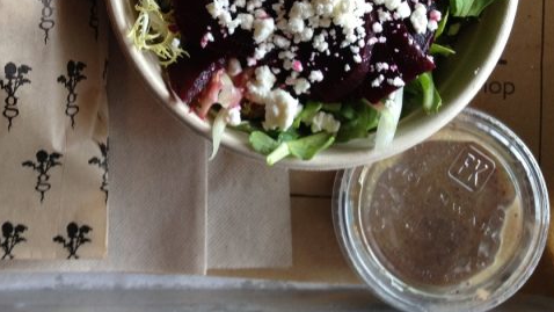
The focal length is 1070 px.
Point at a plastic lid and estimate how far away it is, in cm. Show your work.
Position in the image: (446, 220)
Edge pixels: (349, 260), (544, 181)
Size in the image = √((544 - 349)² + (260 - 181)²) = 210 px
Actual size ≈ 8.4 cm
Distance from the camera = focal length × actual size / size in the image = 1070 × 8.4 / 210 = 42.8 cm
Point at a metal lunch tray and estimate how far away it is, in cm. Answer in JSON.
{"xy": [123, 294], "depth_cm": 43.3}
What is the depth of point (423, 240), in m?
0.432
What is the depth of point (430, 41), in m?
0.374
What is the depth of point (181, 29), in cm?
38.2
